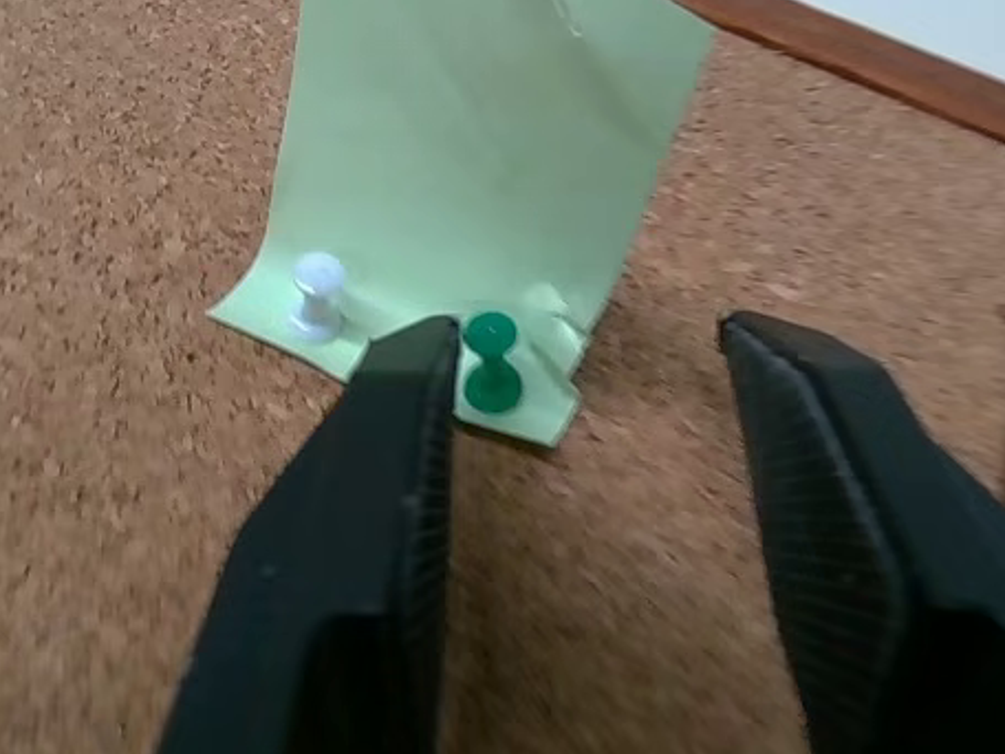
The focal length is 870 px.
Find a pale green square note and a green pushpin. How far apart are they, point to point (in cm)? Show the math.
Pale green square note: at (472, 133), depth ≈ 11.0 cm
Green pushpin: at (490, 360), depth ≈ 11.3 cm
Offset across the image ≈ 2.9 cm
Depth offset = 11.3 - 11.0 = 0.3 cm
Total distance = √(offset across the image² + depth offset²) = √(2.9² + 0.3²) = 2.9 cm
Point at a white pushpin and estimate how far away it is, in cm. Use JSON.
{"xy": [318, 294], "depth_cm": 11.3}
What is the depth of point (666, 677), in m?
0.095
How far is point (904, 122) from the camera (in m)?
0.168
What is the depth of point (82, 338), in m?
0.115
